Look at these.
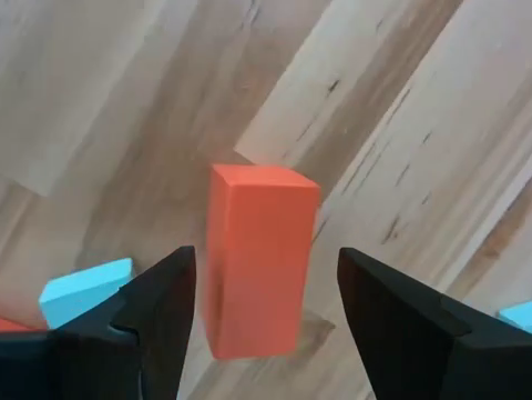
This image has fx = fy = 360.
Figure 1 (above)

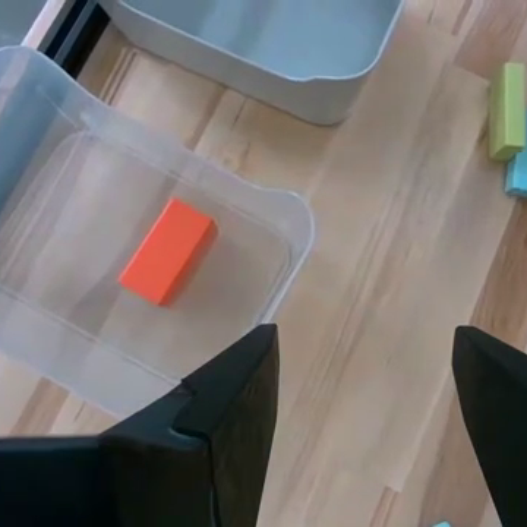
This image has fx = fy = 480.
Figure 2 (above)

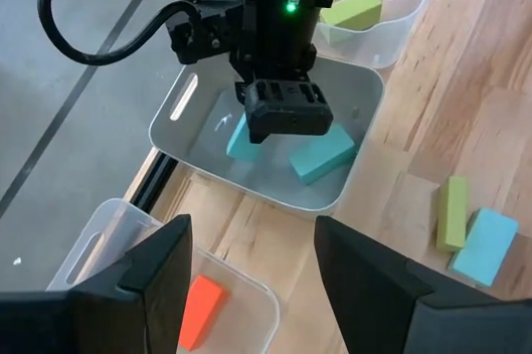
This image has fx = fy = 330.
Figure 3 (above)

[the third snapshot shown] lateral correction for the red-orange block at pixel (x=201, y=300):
Left 39 mm
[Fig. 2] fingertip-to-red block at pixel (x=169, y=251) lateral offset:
Left 110 mm
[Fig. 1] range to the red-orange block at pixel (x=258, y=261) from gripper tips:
10 mm
